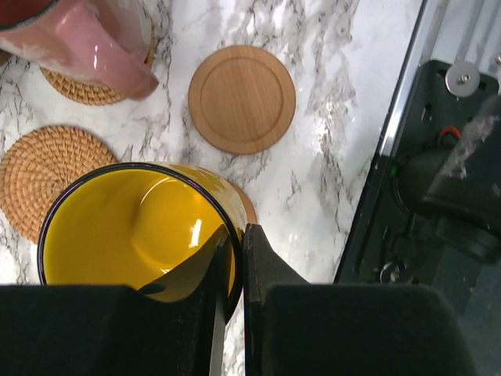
Judging by the image, how wide do you think the plain tan coaster near <243, 92> is (cm)? Roughly is fine. Digits only.
=> 9
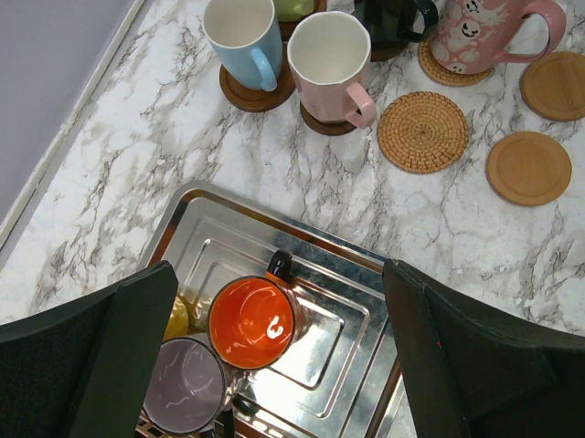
Judging by the image, how wide do you think the woven coaster near <423, 131> is (cm)? Roughly is fine. Digits only.
=> 11
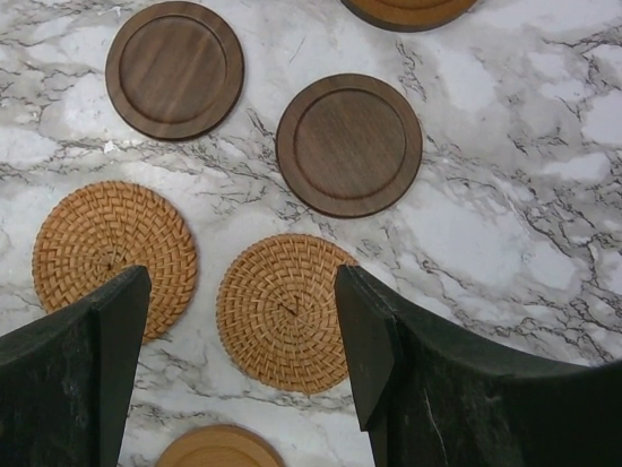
Judging by the image, how wide do you think the dark wooden coaster near <175, 63> is (cm)? Roughly is fine. Digits only.
=> 9
